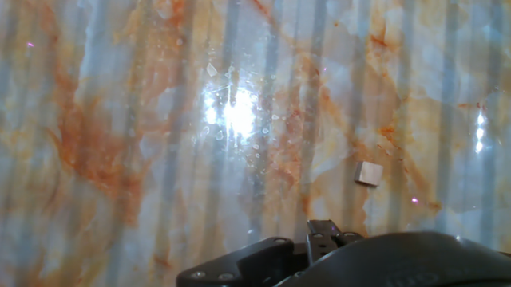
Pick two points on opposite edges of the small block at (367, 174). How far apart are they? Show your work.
Actual span: about 2.0 cm
Edges: (366, 183), (370, 163)
Span in pixels = sqrt((370 - 366)^2 + (183 - 163)^2) = 20 px
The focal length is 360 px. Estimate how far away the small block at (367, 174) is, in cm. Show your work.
Depth = focal length * actual span / span in pixels = 360 * 2.0 / 20 = 36.0 cm
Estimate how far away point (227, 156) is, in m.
0.365
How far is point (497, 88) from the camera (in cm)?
36.8
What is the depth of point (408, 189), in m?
0.361
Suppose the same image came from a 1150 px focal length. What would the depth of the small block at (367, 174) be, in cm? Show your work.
Depth = focal length * actual span / span in pixels = 1150 * 2.0 / 20 = 115.0 cm
